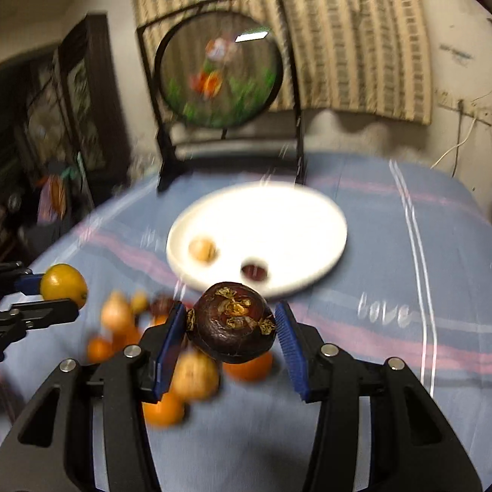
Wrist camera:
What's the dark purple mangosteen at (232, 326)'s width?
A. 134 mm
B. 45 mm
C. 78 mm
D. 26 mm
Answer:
B.
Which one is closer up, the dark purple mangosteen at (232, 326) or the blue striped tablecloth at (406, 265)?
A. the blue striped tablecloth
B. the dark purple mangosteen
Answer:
B.
